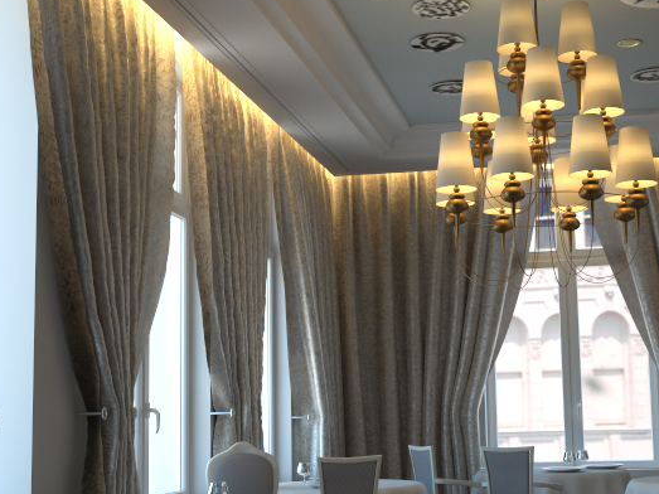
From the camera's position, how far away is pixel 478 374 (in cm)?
1169

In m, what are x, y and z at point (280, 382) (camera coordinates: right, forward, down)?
(-0.49, 11.17, 1.35)

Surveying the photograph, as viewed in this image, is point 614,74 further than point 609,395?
No

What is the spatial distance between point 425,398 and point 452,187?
519cm

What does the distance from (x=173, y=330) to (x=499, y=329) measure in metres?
4.35

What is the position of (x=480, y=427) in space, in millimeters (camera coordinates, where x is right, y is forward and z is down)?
(1637, 11981, 1959)

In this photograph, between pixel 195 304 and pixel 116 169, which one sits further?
pixel 195 304

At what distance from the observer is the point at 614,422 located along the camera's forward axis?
1804 centimetres

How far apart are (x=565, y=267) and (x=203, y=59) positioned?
17.3ft

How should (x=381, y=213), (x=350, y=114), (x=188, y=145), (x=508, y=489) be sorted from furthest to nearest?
(x=381, y=213), (x=350, y=114), (x=508, y=489), (x=188, y=145)

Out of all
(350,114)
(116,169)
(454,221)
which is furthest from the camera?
(350,114)

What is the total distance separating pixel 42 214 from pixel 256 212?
11.5 ft

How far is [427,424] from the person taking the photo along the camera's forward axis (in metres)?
11.8

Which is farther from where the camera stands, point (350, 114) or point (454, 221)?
point (350, 114)

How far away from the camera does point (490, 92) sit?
694 centimetres

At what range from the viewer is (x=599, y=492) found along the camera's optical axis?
9.94 m

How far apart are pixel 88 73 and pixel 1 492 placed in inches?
93.6

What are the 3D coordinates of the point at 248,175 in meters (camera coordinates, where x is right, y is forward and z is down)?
(-0.68, 9.61, -0.61)

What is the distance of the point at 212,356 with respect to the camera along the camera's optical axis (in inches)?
337

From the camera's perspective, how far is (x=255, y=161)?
32.1 feet

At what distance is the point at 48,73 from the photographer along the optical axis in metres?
6.35

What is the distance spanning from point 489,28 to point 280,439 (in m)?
4.71

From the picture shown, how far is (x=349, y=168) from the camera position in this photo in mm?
12109
